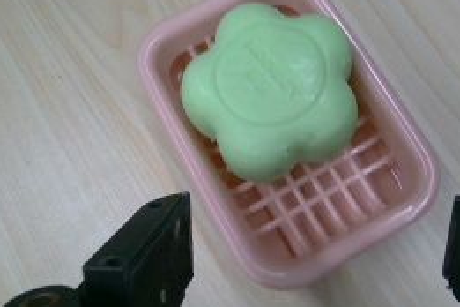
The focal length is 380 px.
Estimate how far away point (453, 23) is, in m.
0.19
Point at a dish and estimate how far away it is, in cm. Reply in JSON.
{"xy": [402, 145], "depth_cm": 15.5}
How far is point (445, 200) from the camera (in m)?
0.17
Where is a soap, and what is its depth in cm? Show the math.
Location: (267, 87)
Edge pixels: (221, 19), (330, 156)
Size in the image = √((330 - 221)² + (156 - 19)²) = 175 px
True size ≈ 6.4 cm
Depth = focal length × true size / size in the image = 380 × 6.4 / 175 = 13.9 cm
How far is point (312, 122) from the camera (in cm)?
12.9
